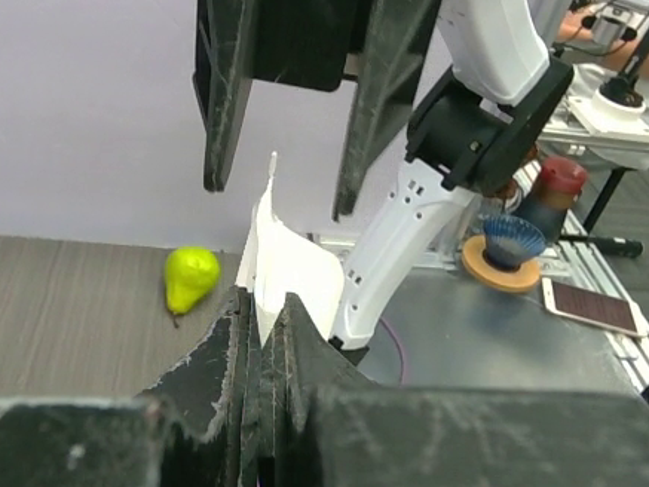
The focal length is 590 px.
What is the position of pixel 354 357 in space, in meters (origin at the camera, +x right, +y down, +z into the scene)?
(0.029, 0.116, 0.607)

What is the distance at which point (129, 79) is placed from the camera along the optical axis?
2.336ft

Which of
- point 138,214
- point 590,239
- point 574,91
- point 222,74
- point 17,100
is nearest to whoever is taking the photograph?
point 222,74

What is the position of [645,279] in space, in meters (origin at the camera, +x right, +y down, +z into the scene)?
(1.276, 0.143, 2.427)

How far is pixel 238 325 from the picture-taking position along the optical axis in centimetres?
11.3

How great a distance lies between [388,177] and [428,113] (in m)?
0.35

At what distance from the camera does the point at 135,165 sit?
792 mm

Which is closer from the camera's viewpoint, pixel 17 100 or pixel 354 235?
pixel 17 100

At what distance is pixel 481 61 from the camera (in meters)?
0.44

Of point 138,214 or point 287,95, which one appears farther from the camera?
point 138,214

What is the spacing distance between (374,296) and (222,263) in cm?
34.7

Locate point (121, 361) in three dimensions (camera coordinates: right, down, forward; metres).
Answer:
(-0.246, 0.142, 0.689)

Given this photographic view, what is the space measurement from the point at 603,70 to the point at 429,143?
1.05m

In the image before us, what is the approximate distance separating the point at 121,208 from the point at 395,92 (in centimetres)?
71.4

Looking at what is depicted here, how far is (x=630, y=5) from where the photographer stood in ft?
2.86

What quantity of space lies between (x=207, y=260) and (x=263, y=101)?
0.23 meters

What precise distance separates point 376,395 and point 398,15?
0.17 meters

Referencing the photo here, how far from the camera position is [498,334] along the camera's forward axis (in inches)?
33.74

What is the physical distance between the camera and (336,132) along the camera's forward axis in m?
0.82

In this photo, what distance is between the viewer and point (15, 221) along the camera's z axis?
2.694 ft

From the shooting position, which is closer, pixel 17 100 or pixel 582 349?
pixel 17 100

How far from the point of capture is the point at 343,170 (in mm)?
181

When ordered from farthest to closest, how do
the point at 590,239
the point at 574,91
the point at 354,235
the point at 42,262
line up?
the point at 574,91 > the point at 590,239 > the point at 354,235 > the point at 42,262
